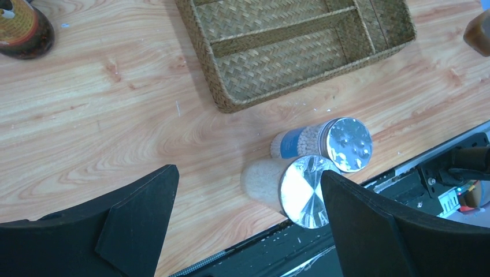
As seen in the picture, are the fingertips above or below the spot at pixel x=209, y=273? Above
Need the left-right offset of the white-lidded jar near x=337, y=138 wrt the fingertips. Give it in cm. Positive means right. 8.7
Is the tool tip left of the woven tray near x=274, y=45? Yes
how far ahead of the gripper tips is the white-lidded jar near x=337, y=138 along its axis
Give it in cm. 8.0
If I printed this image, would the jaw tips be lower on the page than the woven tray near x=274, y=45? Yes
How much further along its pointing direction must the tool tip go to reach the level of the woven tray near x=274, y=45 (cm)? 29.5
